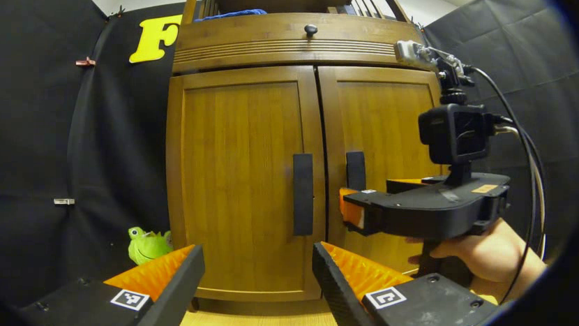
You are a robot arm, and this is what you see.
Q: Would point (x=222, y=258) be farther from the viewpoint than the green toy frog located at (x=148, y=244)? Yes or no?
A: no
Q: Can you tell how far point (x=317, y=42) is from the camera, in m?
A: 0.377 meters
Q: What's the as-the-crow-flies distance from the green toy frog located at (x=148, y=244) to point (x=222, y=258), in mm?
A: 248 millimeters
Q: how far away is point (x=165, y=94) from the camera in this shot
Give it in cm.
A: 80.1 centimeters
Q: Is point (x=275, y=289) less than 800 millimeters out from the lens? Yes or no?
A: yes
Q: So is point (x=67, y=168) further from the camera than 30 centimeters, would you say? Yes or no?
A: yes
